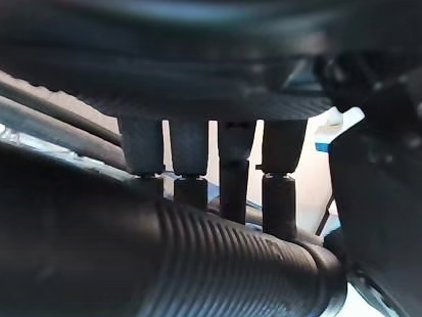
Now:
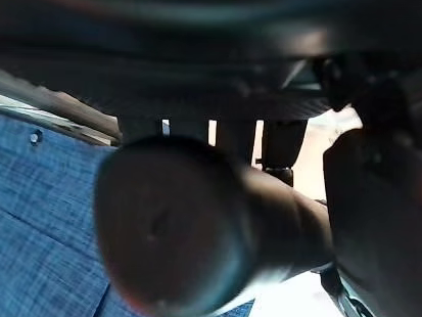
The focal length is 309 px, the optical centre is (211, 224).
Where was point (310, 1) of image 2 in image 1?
on the gripper
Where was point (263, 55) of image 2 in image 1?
on the gripper
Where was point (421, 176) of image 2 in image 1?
on the gripper
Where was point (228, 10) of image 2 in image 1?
on the gripper
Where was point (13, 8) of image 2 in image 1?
on the gripper
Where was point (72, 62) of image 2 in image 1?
on the gripper
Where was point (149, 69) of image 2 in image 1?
on the gripper
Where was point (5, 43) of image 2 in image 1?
on the gripper
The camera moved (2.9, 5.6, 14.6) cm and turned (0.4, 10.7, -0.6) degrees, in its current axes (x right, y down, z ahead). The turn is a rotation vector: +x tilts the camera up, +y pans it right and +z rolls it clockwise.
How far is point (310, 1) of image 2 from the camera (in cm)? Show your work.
Match in image 1: it moves with the camera, so can't triangulate
Estimated depth ≈ 3.8 cm
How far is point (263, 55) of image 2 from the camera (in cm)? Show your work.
Match in image 1: it moves with the camera, so can't triangulate
Estimated depth ≈ 4.8 cm
